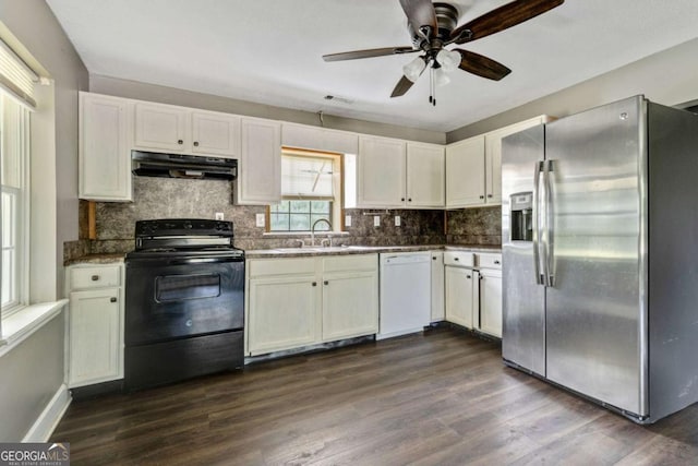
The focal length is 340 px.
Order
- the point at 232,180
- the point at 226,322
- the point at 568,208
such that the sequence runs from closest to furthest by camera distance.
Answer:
the point at 568,208 < the point at 226,322 < the point at 232,180

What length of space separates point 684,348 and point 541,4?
218 centimetres

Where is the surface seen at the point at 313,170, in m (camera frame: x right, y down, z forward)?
(-0.40, -0.69, 3.78)

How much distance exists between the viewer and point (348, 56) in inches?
78.7

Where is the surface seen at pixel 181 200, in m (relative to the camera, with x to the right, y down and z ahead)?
(-1.54, -0.30, 3.11)

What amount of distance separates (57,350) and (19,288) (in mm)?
452

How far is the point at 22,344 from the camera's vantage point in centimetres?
165

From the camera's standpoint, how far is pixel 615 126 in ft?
6.68

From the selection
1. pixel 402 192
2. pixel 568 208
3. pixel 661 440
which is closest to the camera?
pixel 661 440

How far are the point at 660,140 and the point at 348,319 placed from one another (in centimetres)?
259

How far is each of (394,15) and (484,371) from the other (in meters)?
2.62

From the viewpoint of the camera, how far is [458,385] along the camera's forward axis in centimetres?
244

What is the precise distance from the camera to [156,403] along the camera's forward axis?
7.27 ft

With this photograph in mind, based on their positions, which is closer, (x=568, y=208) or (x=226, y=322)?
(x=568, y=208)

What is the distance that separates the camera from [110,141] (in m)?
2.62

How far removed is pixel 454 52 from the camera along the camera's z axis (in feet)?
6.22

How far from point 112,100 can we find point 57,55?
0.52m

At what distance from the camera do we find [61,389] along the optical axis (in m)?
2.12

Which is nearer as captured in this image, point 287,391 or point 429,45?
point 429,45

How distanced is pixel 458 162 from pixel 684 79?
1935 millimetres

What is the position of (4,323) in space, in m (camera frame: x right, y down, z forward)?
(-1.65, 0.43, 1.62)

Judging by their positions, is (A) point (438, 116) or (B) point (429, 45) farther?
(A) point (438, 116)

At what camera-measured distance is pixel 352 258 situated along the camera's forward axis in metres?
3.25
